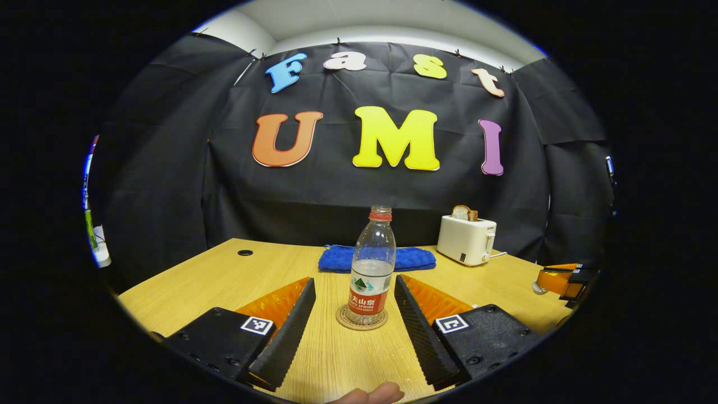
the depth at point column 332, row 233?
0.624 m.
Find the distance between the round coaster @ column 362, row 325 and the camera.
0.213 m.
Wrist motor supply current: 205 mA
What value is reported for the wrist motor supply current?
205 mA
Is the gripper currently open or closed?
The gripper is open, with its two jaws apart.
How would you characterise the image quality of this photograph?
The image is reasonably clear and well lit, with strong fisheye distortion and dark corners.
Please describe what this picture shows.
A fisheye view shows an open two-jaw gripper facing a plastic bottle on a wooden table, with a blue cloth and a white toaster nearby and colourful letters on a black backdrop.
